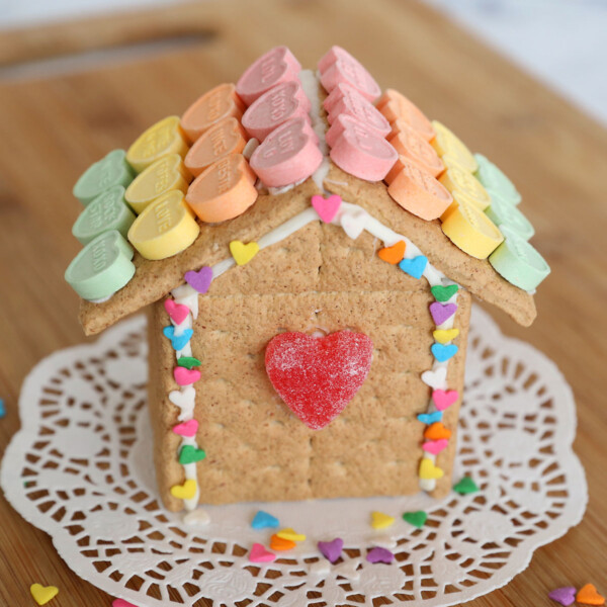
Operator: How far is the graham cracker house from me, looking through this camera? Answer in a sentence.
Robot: The z-distance from the camera to the graham cracker house is 32.7 cm.
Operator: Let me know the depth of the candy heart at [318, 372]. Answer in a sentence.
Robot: Seen from the camera, the candy heart at [318, 372] lies at a depth of 33.4 cm.
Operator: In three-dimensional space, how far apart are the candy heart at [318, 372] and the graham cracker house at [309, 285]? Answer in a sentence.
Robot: Going straight from the candy heart at [318, 372] to the graham cracker house at [309, 285] covers 2.1 cm.
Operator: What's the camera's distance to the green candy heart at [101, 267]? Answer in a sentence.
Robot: The z-distance from the camera to the green candy heart at [101, 267] is 32.3 cm.
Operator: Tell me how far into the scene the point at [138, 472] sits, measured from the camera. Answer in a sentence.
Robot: By my estimate, the point at [138, 472] is 36.6 cm from the camera.
